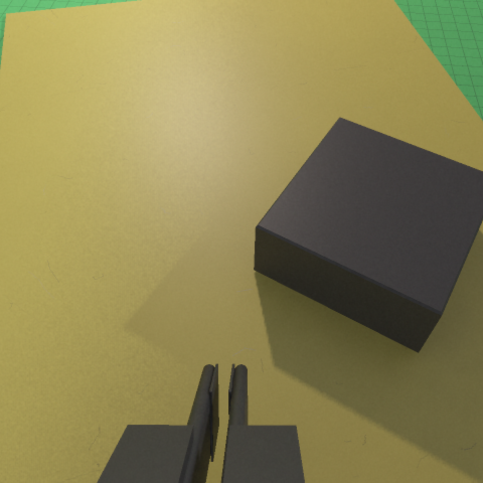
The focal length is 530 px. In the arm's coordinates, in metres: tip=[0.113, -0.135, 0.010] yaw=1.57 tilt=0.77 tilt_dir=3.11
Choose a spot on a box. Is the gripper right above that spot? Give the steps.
Box: pixel (375, 230)
Going straight down, the gripper lands at: (227, 427)
Error right in the image ~ 0.052 m
Error up in the image ~ 0.062 m
Image right, in the arm's axes = (cos(yaw), sin(yaw)) = (cos(1.57), sin(1.57)) = (0.001, 1.000)
Image up, in the arm's axes = (-sin(yaw), cos(yaw)) = (-1.000, 0.001)
Move = error right * image right + error up * image up = 0.052 * (0.001, 1.000) + 0.062 * (-1.000, 0.001) = (-0.062, 0.052) m
Target = tip + move = (0.113, -0.135) + (-0.062, 0.052) = (0.051, -0.083) m
Distance to move = sqrt((-0.062)**2 + 0.052**2) = 0.081 m
Lined up (within 0.02 m)? 0.081 >= 0.02, so no
